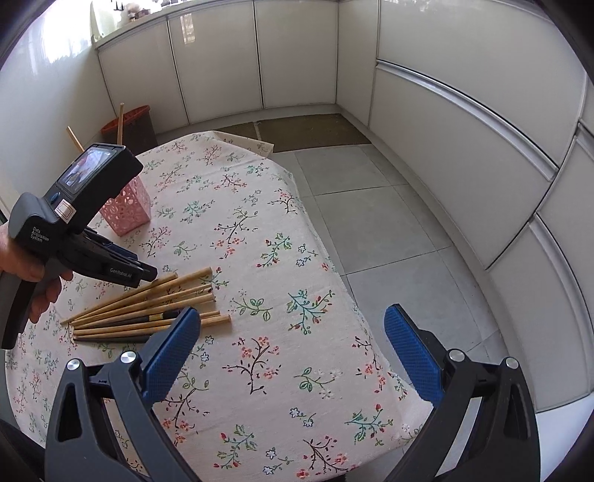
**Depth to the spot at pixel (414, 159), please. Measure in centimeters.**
around 63.8 cm

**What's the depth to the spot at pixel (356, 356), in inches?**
around 7.4 in

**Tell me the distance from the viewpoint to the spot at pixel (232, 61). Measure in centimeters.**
around 80.5 cm

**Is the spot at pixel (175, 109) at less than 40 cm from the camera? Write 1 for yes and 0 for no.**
0

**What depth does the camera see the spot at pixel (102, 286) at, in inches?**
around 9.4 in

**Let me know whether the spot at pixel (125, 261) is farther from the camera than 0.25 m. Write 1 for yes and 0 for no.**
0

